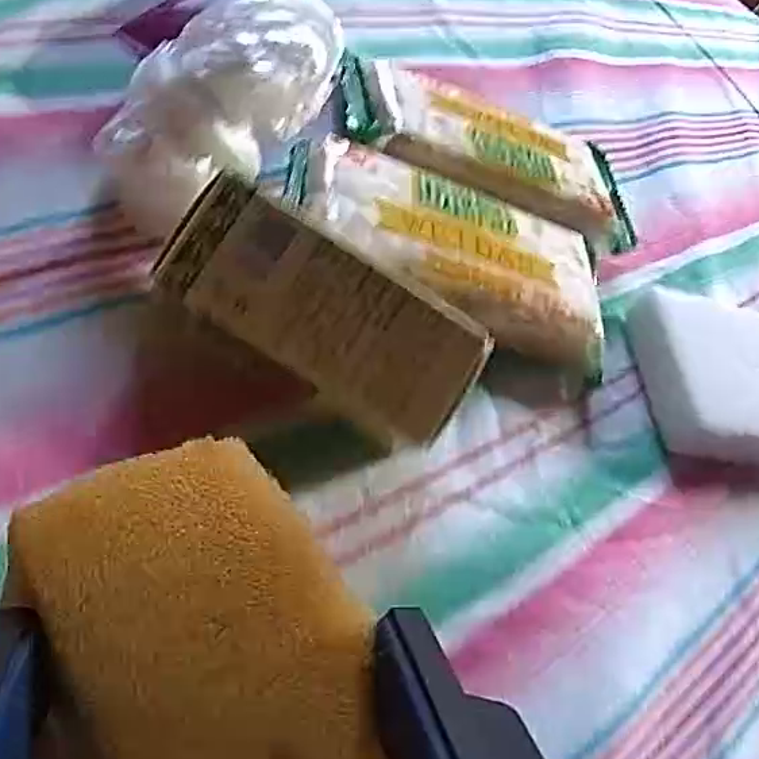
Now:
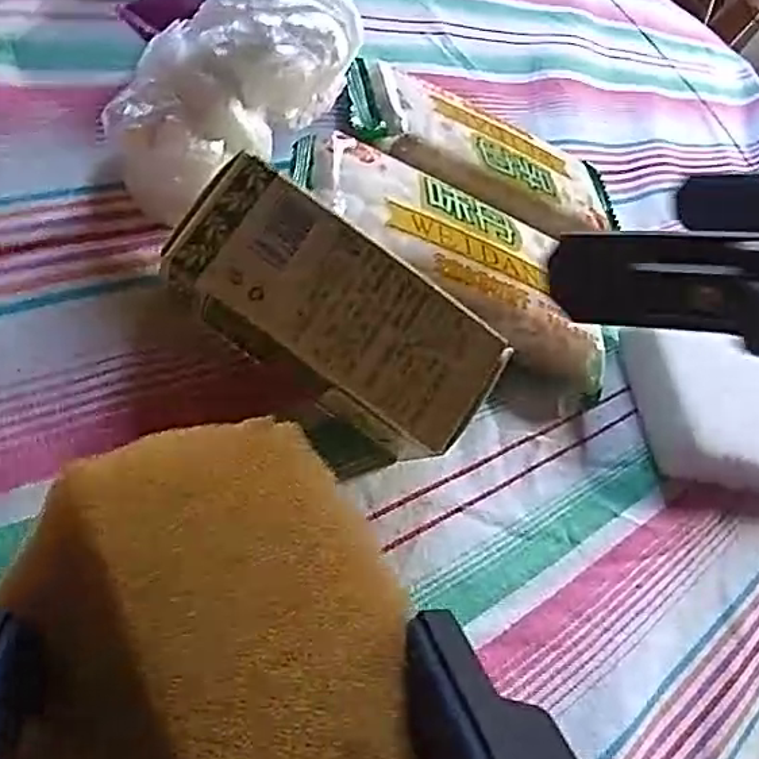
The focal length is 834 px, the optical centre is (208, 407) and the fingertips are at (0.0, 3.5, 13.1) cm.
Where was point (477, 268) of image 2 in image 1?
[469, 261]
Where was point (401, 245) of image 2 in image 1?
[389, 246]
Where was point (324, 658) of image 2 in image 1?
[262, 671]
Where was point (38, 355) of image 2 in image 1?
[43, 374]
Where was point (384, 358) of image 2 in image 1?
[365, 360]
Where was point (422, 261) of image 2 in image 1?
[408, 261]
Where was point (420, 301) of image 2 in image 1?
[398, 305]
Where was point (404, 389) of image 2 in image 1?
[387, 389]
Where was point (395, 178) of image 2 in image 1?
[386, 178]
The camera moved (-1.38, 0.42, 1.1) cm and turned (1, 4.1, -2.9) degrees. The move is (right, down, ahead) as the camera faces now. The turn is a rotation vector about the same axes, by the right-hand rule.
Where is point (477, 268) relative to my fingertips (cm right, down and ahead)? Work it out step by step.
In image 1: (469, 261)
Lens distortion: small
With the camera's turn undone = (469, 261) rotated by (-1, -4.1, 2.9) degrees = (411, 290)
Disparity in x = 411 - 477 = -66 px
Pixels from centre = 411 - 208 = 203 px
Depth = (focal length * move right - pixels from centre * move ahead) / disparity = (834 * (-1.38) - 203 * 1.1) / (-66) = (-1150.92 - 223.3) / (-66) = -1374.22 / (-66) = 20.8 cm
Right of the camera ~ 7.0 cm
Down from the camera ~ -3.7 cm
From the fingertips = (right, down, depth) - fingertips = (7.0, -3.7, 20.8) - (0.0, 3.5, 13.1) = (7.0, -7.2, 7.7) cm
Between the fingers? no
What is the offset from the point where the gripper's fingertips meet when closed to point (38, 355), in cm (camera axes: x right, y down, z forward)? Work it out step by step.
In image 1: (43, 374)
Lens distortion: small
With the camera's turn undone = (43, 374) rotated by (-1, -4.1, 2.9) degrees = (-18, 378)
Disparity in x = -18 - 38 = -56 px
Pixels from centre = -18 - 208 = -226 px
Depth = (focal length * move right - pixels from centre * move ahead) / disparity = (834 * (-1.38) - (-226) * 1.1) / (-56) = (-1150.92 - (-248.6)) / (-56) = -902.32 / (-56) = 16.1 cm
Right of the camera = (x - centre x) * depth / focal length = (38 - 208) * 16.1 / 834 = -3.3 cm
Down from the camera = (y - centre y) * depth / focal length = (355 - 407) * 16.1 / 834 = -1.0 cm
From the fingertips = (right, down, depth) - fingertips = (-3.3, -1.0, 16.1) - (0.0, 3.5, 13.1) = (-3.3, -4.5, 3.0) cm
Between the fingers? no
